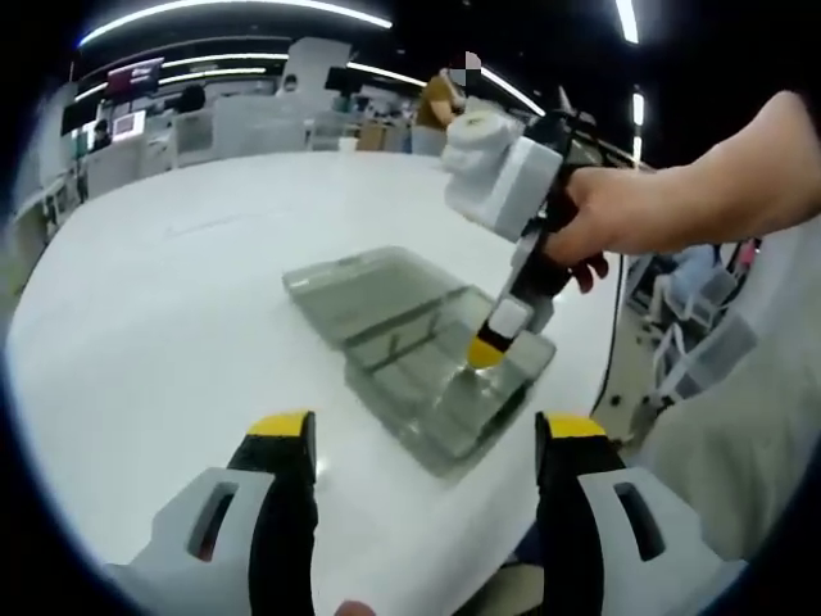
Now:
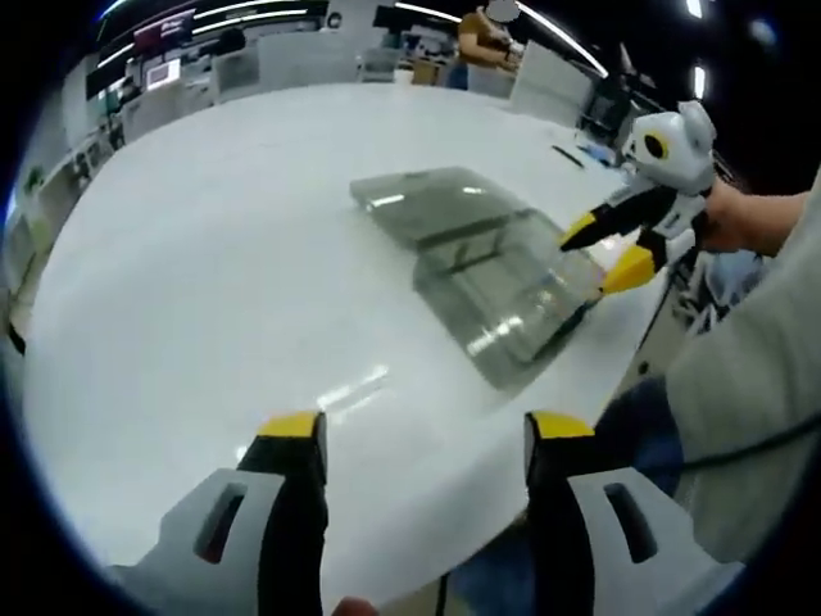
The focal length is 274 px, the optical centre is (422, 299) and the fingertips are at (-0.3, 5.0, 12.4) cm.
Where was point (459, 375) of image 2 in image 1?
[401, 468]
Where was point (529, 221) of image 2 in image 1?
[464, 299]
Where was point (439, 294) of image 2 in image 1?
[373, 389]
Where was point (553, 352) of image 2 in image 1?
[497, 433]
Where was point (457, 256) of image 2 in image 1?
[390, 346]
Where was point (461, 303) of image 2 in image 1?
[396, 395]
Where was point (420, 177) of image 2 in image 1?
[352, 263]
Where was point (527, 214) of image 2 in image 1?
[462, 292]
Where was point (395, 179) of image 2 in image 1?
[328, 267]
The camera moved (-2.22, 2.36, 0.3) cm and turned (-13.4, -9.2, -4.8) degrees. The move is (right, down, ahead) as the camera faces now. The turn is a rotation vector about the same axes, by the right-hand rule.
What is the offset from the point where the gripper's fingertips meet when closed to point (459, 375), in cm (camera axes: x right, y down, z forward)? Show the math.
Same point in image 1: (401, 468)
Lens distortion: too large to triangulate
Depth by eye ≈ 18.8 cm
Right of the camera ≈ 2.7 cm
Down from the camera ≈ 5.4 cm
Offset = (right, down, depth) − fingertips = (2.7, 5.4, 18.8) − (-0.3, 5.0, 12.4) = (3.0, 0.4, 6.4) cm
Would closing now pinch that exact spot? no
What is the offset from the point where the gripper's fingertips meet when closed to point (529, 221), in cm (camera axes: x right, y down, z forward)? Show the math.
Same point in image 1: (464, 299)
Lens distortion: too large to triangulate
Depth by eye ≈ 27.5 cm
Right of the camera ≈ 11.7 cm
Down from the camera ≈ -8.5 cm
Offset = (right, down, depth) − fingertips = (11.7, -8.5, 27.5) − (-0.3, 5.0, 12.4) = (12.0, -13.5, 15.1) cm
Would closing now pinch that exact spot? no
